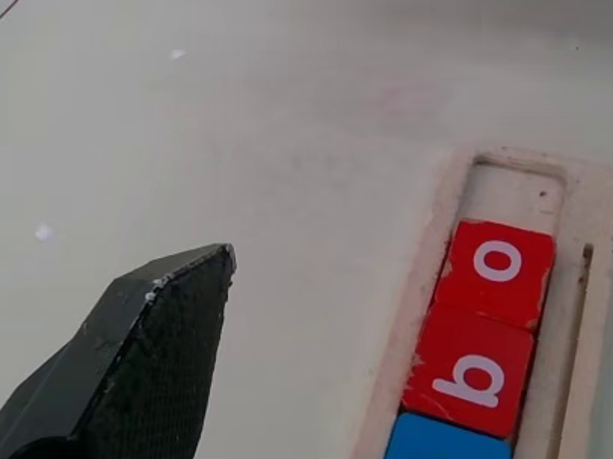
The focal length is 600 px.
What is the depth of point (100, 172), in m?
0.223
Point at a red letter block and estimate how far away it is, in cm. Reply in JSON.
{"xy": [497, 264], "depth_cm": 17.8}
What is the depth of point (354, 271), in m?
0.195
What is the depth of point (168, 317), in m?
0.075
